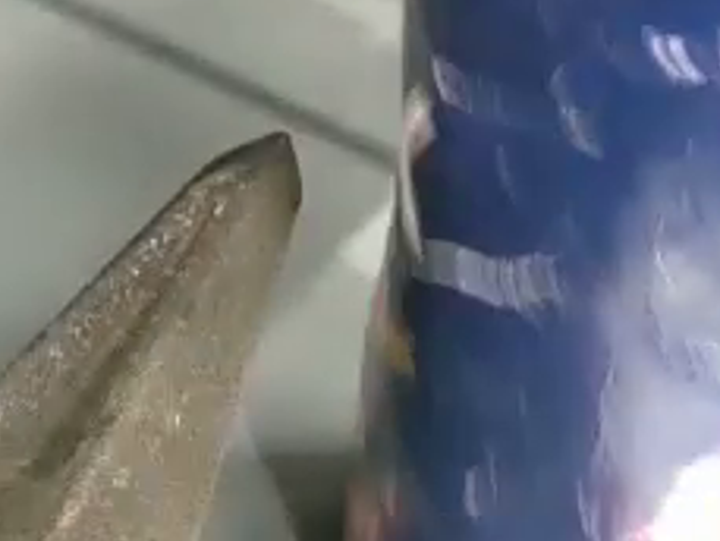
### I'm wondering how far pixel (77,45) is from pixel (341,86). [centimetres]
roughly 7.0 cm

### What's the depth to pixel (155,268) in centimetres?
roughly 10.4 cm

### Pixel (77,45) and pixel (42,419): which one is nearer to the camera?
pixel (42,419)

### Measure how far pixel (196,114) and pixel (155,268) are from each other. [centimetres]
roughly 18.2 cm

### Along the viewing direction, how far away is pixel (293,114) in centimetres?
roughly 28.4 cm

